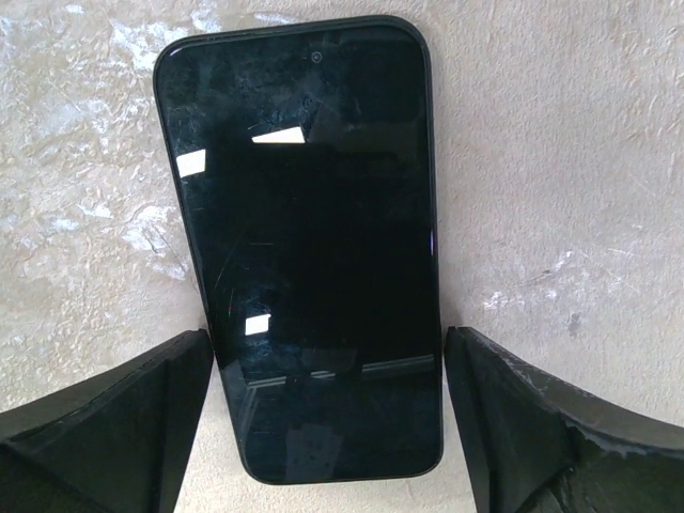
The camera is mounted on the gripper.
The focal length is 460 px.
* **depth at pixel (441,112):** 12.7 centimetres.
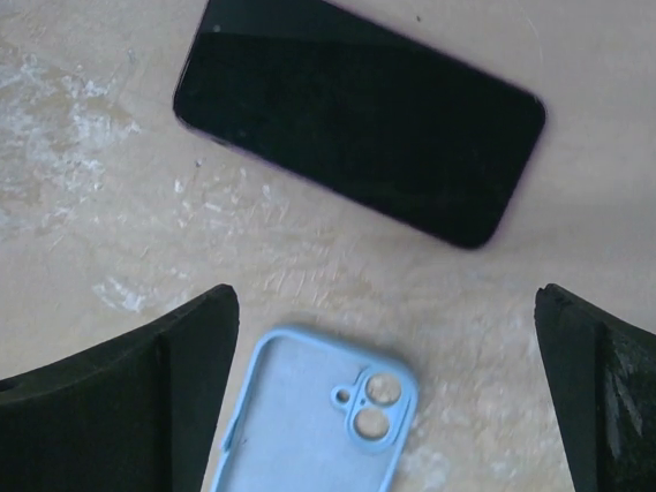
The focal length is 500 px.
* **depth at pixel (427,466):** 22.9 centimetres.
